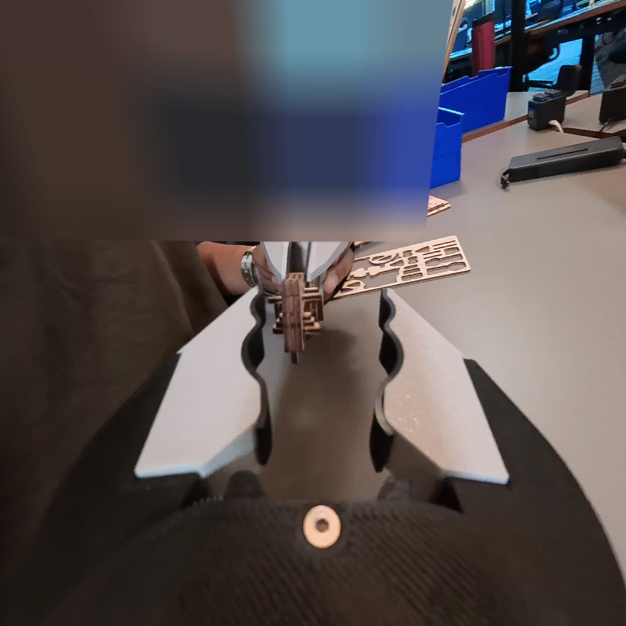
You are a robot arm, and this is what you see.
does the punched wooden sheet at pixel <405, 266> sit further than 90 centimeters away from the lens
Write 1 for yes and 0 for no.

0

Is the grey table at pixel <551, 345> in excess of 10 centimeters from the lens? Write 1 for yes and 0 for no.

1

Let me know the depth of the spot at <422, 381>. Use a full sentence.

The distance from the camera to the spot at <422, 381> is 8.1 centimeters.

